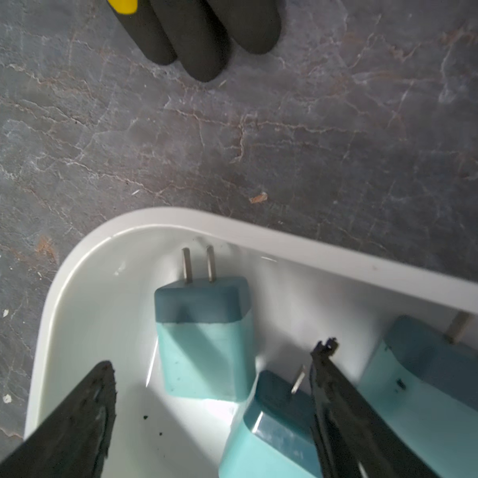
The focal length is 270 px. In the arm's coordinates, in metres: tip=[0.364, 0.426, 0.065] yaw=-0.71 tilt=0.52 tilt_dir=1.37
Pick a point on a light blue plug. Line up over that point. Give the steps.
Light blue plug: pixel (205, 327)
Where the gripper would land: (224, 360)
Gap right in the image ≈ -0.008 m
Gap up in the image ≈ 0.013 m
Image right, in the arm's axes = (cos(yaw), sin(yaw)) = (cos(-0.71), sin(-0.71)) = (0.758, -0.652)
Image up, in the arm's axes = (-sin(yaw), cos(yaw)) = (0.652, 0.758)
Move = gap right × image right + gap up × image up = -0.008 × (0.758, -0.652) + 0.013 × (0.652, 0.758) = (0.002, 0.015) m
New position = tip + move = (0.364, 0.426) + (0.002, 0.015) = (0.366, 0.441) m
Length of the move = √(0.002² + 0.015²) = 0.015 m
Lined up to begin with (within 0.02 m)? 0.015 < 0.02, so yes
